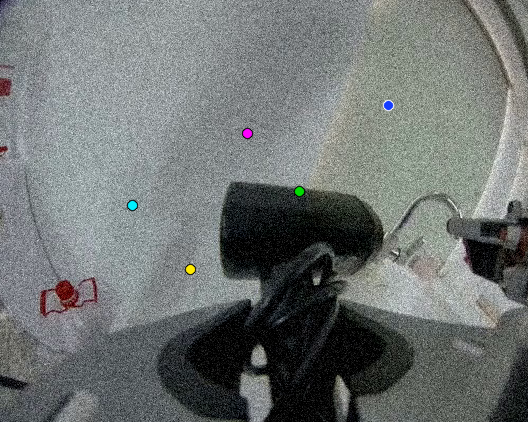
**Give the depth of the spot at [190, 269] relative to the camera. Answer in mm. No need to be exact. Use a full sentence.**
In this image, the depth of the spot at [190, 269] is roughly 237 mm.

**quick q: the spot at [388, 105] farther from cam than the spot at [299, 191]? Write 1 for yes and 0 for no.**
1

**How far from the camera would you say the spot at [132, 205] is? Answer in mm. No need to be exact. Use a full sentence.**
The spot at [132, 205] appears at a camera distance of 319 mm.

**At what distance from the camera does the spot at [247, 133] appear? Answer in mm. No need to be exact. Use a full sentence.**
From where the picture was taken, the spot at [247, 133] is about 288 mm away.

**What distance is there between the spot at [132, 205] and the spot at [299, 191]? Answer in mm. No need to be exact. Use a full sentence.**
A straight line from the spot at [132, 205] to the spot at [299, 191] would be 388 mm long.

